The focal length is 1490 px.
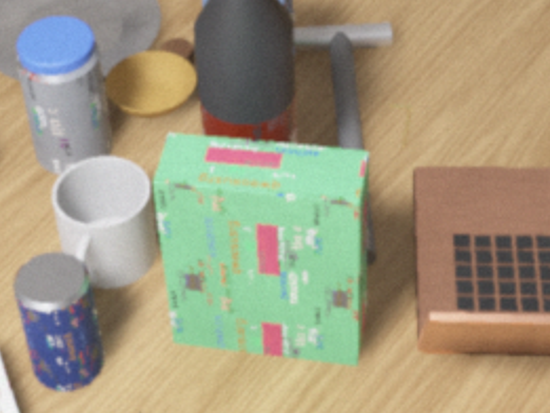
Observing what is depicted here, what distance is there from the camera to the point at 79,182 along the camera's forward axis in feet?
4.638

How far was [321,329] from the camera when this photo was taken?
4.280 feet

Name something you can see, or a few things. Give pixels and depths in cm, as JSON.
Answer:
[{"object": "mug", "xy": [102, 203], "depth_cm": 144.7}]

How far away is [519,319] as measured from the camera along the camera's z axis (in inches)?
44.54

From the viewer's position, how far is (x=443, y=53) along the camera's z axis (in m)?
1.621

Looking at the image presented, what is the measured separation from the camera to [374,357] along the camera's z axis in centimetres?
134.1

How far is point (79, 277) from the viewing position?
125.4cm

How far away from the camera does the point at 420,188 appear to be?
1466 millimetres
